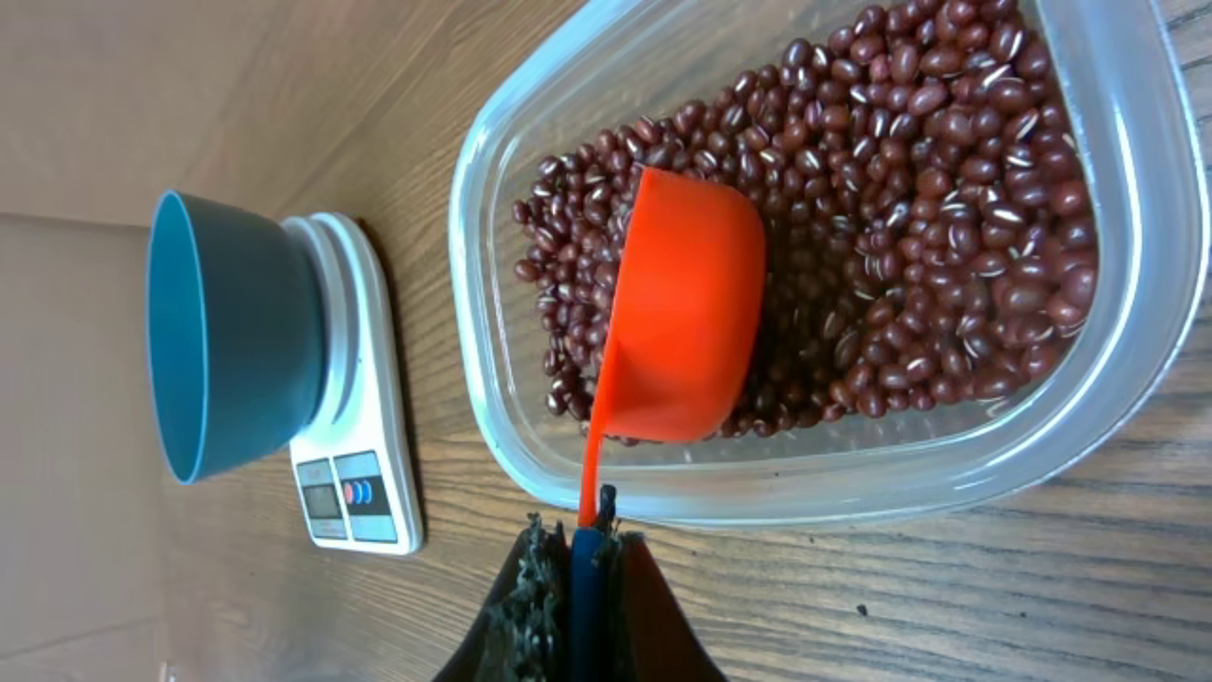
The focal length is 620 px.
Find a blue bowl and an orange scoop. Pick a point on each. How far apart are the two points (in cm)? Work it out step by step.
Blue bowl: pixel (233, 290), depth ≈ 30.1 cm
Orange scoop: pixel (692, 271), depth ≈ 12.3 cm
Gap in the image plane ≈ 20.0 cm
Depth gap = 30.1 − 12.3 = 17.8 cm
Distance = √(gap in the image plane² + depth gap²) = √(20.0² + 17.8²) = 26.8 cm
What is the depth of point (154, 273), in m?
0.396
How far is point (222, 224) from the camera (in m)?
0.315
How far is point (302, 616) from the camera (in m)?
0.512
